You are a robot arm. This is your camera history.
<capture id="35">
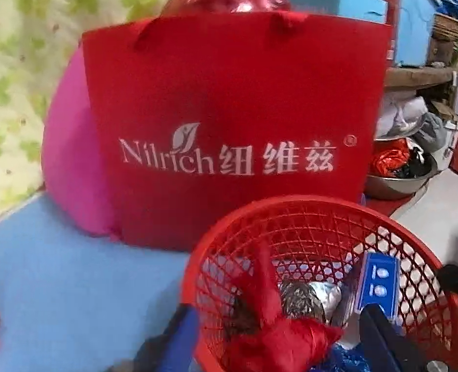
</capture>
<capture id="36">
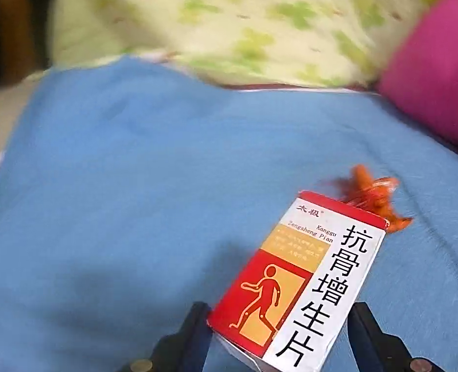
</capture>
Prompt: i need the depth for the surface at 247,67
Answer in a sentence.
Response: It's about 642 millimeters away.

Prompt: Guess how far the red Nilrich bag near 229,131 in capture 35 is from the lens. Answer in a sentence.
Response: The camera is 300 millimeters from the red Nilrich bag near 229,131 in capture 35.

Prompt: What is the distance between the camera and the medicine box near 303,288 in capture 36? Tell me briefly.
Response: Roughly 112 millimeters.

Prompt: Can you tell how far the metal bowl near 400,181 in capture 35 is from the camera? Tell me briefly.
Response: Approximately 1181 millimeters.

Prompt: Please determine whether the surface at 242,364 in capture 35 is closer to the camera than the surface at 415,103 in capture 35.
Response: yes

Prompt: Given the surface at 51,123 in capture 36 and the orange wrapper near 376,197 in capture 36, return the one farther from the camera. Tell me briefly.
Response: Farther: the surface at 51,123 in capture 36

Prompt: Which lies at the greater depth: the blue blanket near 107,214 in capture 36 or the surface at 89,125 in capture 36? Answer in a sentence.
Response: I think the surface at 89,125 in capture 36.

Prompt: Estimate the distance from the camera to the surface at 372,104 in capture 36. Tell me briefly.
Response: 536 millimeters or so.

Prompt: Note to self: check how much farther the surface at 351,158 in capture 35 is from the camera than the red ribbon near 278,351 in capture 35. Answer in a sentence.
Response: It's 148 millimeters farther away.

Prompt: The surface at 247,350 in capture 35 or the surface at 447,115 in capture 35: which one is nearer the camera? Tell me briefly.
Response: The surface at 247,350 in capture 35, it seems.

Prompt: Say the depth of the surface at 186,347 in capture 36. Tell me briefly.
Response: About 85 millimeters.

